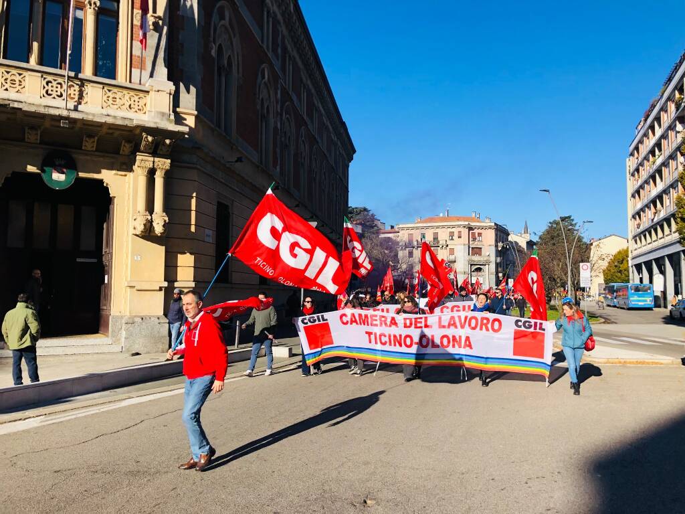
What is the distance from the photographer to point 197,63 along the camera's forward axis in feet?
55.4

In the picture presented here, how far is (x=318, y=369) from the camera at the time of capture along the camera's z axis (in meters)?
12.5

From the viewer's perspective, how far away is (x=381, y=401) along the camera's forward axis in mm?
9062

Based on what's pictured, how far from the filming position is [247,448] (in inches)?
251

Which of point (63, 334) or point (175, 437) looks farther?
point (63, 334)

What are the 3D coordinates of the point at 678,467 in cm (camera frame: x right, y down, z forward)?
(340, 213, 565)

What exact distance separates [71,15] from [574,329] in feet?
45.5

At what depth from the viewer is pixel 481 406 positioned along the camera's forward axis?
8.70 meters

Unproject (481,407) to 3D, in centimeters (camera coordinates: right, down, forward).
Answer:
(215, 233, 865)

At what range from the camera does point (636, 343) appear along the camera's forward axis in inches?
838

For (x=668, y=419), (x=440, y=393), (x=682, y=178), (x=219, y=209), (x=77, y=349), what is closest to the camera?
(x=668, y=419)

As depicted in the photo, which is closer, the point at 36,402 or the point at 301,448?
the point at 301,448

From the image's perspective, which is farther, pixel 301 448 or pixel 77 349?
pixel 77 349

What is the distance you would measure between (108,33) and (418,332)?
476 inches

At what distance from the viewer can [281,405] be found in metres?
8.89

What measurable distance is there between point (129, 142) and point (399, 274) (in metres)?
62.7

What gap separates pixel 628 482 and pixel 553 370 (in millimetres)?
7896

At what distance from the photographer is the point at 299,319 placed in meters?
11.7

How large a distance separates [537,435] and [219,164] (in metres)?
13.9

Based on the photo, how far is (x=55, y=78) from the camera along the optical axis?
541 inches

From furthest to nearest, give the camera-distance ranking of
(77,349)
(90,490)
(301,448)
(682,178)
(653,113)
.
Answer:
(653,113) > (682,178) > (77,349) > (301,448) > (90,490)

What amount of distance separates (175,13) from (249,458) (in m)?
14.7

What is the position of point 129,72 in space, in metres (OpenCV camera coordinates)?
(-5.84, -5.05, 15.30)
